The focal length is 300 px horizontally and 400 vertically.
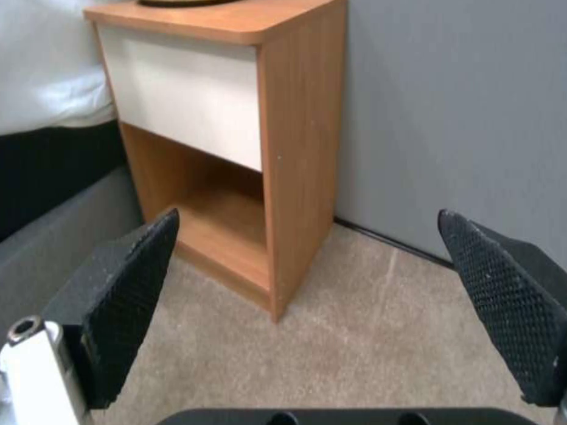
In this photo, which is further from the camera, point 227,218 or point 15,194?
point 227,218

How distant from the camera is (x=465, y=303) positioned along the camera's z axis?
2.187 ft

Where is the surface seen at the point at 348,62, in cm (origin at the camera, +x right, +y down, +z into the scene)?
(14.6, -25.3, 66.4)

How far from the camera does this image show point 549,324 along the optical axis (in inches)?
2.87

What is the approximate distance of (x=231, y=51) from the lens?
427 millimetres

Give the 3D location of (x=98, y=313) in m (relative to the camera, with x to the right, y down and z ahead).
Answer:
(-0.046, 0.019, 0.074)

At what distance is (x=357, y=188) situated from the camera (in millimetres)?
788

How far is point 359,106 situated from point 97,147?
1.992 feet

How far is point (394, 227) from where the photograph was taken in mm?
778

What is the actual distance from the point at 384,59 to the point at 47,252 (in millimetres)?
769

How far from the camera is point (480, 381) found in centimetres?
54.4

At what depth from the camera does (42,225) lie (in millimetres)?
608

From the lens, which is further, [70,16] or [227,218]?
[227,218]

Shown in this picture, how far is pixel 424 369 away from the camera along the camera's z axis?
1.837 feet

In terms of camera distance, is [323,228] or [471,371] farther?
[323,228]

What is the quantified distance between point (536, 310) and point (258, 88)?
0.39 m

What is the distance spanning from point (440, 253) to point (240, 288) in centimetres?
50.2

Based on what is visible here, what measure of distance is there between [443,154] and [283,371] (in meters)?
0.48

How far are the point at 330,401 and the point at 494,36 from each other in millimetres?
563

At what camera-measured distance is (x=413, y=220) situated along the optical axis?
74.2cm

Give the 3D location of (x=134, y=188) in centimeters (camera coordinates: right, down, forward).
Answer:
(-41.1, -5.0, 81.1)
